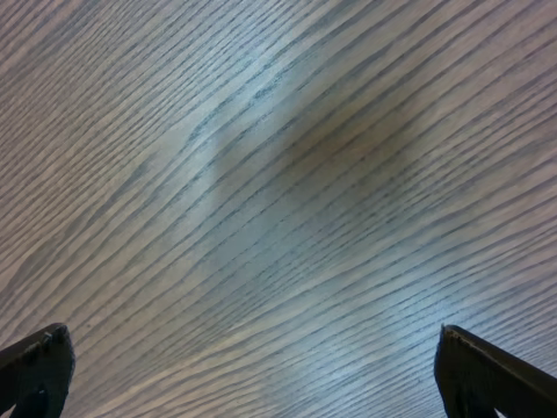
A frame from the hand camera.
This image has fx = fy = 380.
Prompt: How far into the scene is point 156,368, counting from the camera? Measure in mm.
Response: 263 millimeters

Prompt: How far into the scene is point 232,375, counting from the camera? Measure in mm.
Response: 261 millimeters

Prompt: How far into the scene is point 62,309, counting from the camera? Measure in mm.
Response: 254 millimeters

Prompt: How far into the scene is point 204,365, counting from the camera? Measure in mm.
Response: 260 millimeters

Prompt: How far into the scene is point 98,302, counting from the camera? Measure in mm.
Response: 251 millimeters

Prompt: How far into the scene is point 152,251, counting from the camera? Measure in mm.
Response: 238 millimeters

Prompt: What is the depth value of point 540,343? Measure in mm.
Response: 241 millimeters

